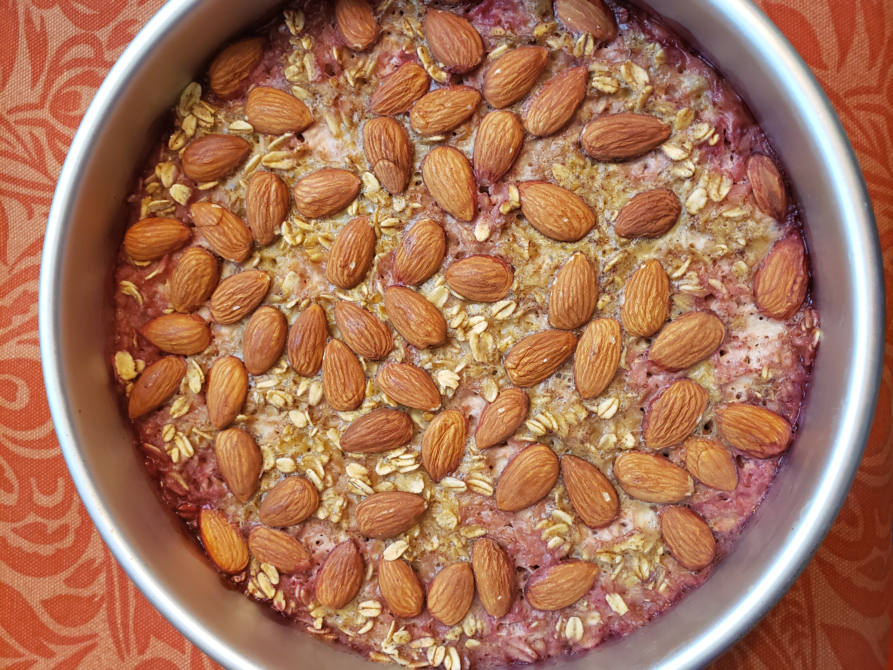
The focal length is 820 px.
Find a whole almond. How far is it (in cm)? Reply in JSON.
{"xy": [623, 137], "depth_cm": 23.2}
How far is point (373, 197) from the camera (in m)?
0.240
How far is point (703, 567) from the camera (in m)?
0.241
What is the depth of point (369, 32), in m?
0.238
